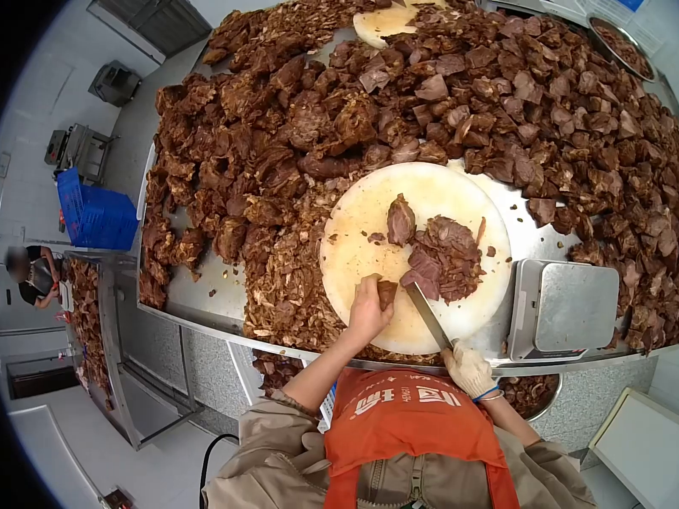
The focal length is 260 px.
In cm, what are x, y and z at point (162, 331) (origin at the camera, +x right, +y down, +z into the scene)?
(-155.4, 63.7, 180.9)

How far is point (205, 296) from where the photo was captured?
28.99 inches

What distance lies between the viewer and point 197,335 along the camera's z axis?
1.763m

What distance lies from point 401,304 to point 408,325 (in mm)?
49

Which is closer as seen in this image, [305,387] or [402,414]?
[402,414]

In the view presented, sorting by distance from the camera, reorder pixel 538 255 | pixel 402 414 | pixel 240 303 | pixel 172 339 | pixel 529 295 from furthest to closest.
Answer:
pixel 172 339
pixel 240 303
pixel 538 255
pixel 529 295
pixel 402 414

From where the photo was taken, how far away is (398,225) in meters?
0.522

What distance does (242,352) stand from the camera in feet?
4.025

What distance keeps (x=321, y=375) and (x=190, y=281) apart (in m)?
0.587

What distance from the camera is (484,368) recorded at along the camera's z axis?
39.4cm

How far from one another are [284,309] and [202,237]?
13.70 inches

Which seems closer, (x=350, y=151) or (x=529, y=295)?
(x=529, y=295)

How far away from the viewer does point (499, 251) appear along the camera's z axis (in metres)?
0.502

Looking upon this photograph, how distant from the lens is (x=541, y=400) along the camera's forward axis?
3.382 ft

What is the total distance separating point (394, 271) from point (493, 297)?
232 mm

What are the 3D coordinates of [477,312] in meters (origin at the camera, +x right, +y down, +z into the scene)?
(0.297, 0.128, 0.506)

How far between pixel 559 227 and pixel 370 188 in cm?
48.3

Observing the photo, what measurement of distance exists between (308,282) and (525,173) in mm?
561

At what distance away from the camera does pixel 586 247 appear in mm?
421

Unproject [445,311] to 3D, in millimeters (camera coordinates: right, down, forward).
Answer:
(229, 126, 529)

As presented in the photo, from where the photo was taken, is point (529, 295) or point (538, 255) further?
point (538, 255)

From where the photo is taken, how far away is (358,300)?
0.479 m

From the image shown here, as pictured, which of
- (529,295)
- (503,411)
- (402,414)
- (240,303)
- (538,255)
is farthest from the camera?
(240,303)
